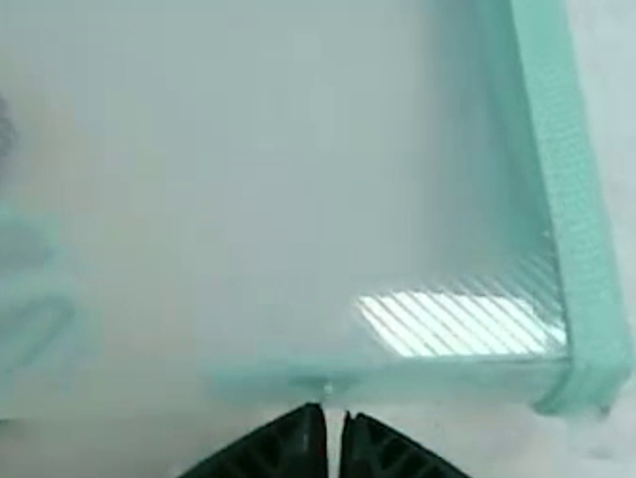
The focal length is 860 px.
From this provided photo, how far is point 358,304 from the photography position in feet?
0.516

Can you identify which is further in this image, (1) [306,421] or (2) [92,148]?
(2) [92,148]

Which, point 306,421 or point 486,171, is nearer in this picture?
point 306,421

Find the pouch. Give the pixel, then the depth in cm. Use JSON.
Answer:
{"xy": [218, 130], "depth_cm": 16.9}

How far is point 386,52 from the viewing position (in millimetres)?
171

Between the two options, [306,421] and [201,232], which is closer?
[306,421]

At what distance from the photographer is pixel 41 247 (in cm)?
16.3

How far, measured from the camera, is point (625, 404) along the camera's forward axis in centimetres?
16.4

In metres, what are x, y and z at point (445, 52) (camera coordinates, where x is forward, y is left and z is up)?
(0.171, -0.025, 0.036)

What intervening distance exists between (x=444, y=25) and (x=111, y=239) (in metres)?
0.077

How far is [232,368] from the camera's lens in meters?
0.156

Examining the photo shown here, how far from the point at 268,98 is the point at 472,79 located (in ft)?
0.131

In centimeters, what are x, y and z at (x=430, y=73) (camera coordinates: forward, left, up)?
(17.0, -2.2, 3.2)

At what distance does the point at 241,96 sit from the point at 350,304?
46 millimetres

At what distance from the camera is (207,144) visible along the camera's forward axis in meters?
0.168

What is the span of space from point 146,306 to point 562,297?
75 millimetres

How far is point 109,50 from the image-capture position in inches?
6.93

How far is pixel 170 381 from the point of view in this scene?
15.7 cm
